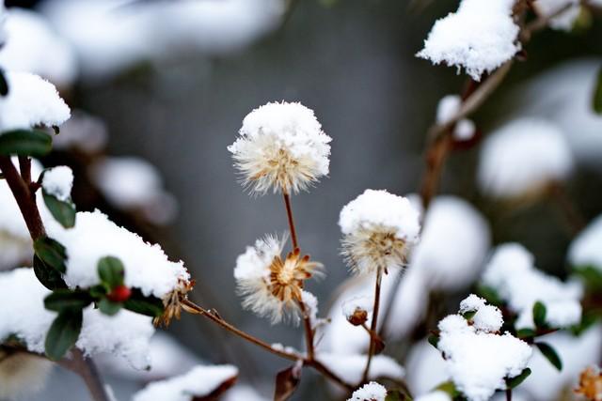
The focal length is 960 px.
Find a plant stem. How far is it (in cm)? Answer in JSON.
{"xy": [263, 345], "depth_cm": 23.2}
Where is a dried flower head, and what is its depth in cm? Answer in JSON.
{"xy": [281, 148], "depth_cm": 22.2}
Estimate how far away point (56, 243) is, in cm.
21.6
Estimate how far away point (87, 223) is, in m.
0.225
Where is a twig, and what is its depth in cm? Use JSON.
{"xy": [373, 322], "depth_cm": 22.6}
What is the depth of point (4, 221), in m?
0.275
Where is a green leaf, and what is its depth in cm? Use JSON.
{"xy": [63, 333], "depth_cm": 21.1}
